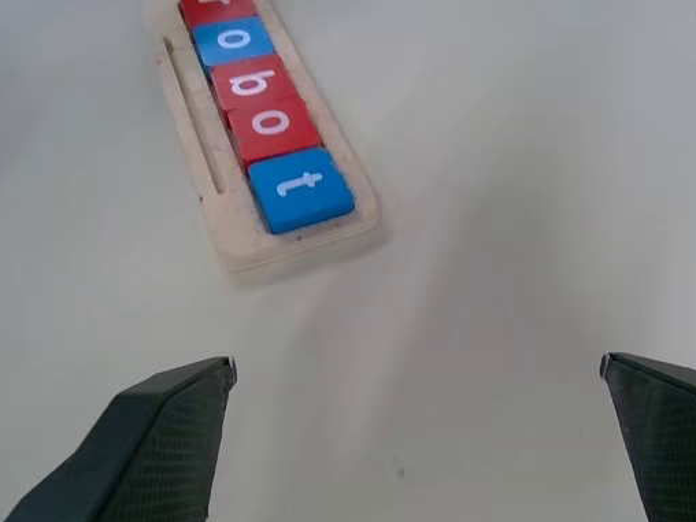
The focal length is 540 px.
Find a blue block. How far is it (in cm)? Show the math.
Pixel: (302, 191)
Endpoints: (258, 202), (342, 175)
Apparent size = sqrt((342 - 258)**2 + (202 - 175)**2) = 88 px
Real size ~ 3.1 cm
Depth = focal length * real size / apparent size = 540 * 3.1 / 88 = 19.0 cm
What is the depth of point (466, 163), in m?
0.213
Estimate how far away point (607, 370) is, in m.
0.105
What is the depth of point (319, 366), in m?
0.171
